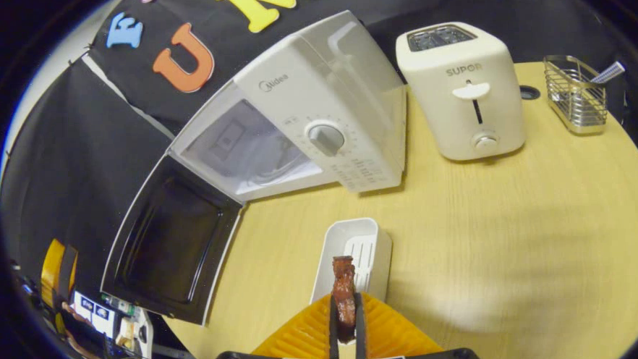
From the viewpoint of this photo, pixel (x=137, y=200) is 0.361 meters away.
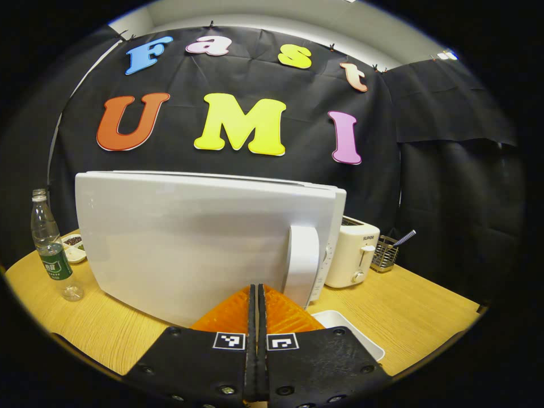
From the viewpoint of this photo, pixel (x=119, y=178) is 0.132 meters away.
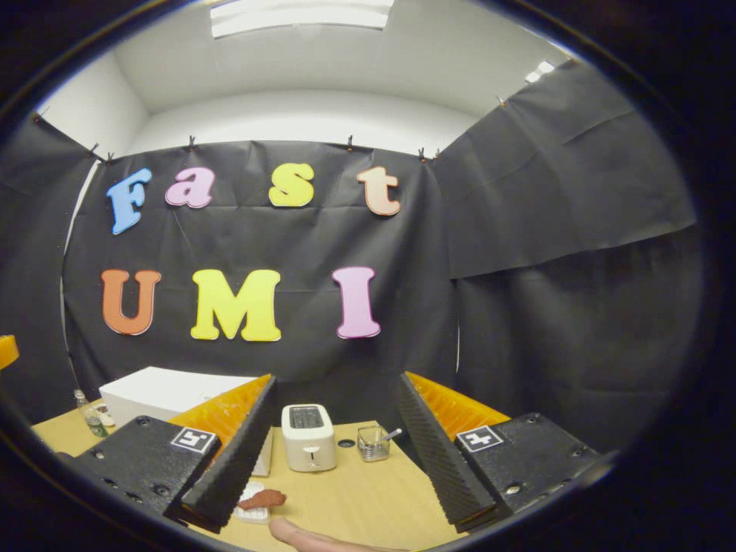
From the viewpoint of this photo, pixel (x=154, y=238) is 0.725 meters away.
